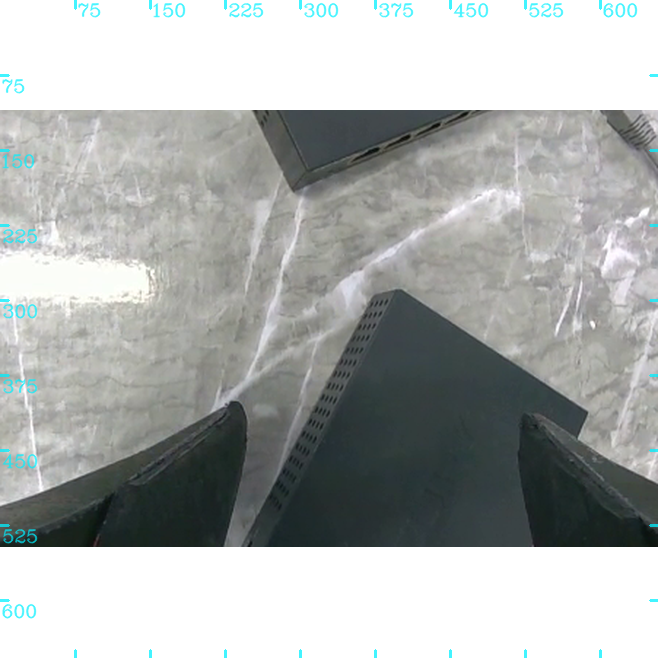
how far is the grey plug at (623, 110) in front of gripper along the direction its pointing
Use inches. 7.2 in
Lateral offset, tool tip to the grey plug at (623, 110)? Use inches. right 4.3 in
